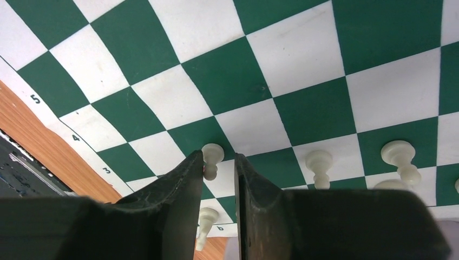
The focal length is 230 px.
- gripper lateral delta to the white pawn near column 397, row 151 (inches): right: 3.9
